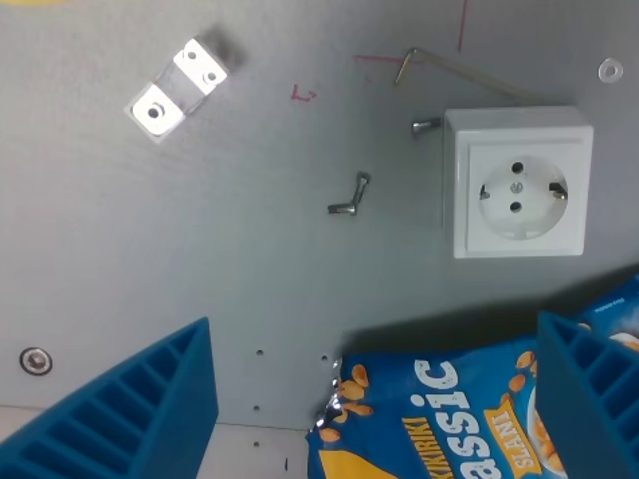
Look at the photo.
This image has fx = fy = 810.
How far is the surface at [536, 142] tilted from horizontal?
6°

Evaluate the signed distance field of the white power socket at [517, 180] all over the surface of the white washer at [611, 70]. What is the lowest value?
2 centimeters

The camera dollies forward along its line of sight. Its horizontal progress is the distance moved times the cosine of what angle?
68°

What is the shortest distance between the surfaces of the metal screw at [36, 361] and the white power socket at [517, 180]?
23 centimeters

